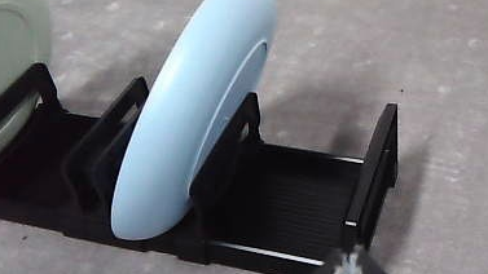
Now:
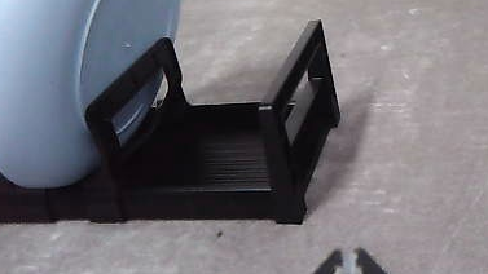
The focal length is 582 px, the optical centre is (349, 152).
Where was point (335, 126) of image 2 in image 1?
[392, 186]
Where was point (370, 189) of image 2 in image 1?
[422, 271]
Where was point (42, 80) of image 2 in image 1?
[167, 186]
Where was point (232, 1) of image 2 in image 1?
out of view
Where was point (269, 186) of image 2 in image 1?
hidden
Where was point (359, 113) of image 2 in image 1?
[414, 173]
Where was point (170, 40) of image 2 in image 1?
[255, 93]
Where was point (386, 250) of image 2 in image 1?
out of view
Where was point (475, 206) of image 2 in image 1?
out of view
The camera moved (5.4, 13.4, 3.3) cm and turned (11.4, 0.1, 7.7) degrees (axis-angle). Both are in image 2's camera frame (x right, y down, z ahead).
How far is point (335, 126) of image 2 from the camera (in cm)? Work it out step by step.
Match in image 1: (392, 186)
Lens distortion: small
Without the rotation = (392, 186) rotated by (-11.4, -0.1, -7.7) degrees = (405, 298)
Disparity in y = 298 - 126 = 172 px
Pixels from centre = 298 - 152 = 146 px
Depth = (focal length * move down - pixels from centre * move ahead) / disparity = (582 * 13.4 - 146 * 3.3) / 172 = (7798.8 - 481.8) / 172 = 7317 / 172 = 42.5 cm
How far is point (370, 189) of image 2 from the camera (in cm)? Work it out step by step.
Match in image 1: (422, 271)
Lens distortion: small
Without the rotation = (422, 271) rotated by (-11.4, -0.1, -7.7) degrees = (450, 386)
Disparity in y = 386 - 189 = 197 px
Pixels from centre = 386 - 152 = 234 px
Depth = (focal length * move down - pixels from centre * move ahead) / disparity = (582 * 13.4 - 234 * 3.3) / 197 = (7798.8 - 772.2) / 197 = 7026.6 / 197 = 35.7 cm
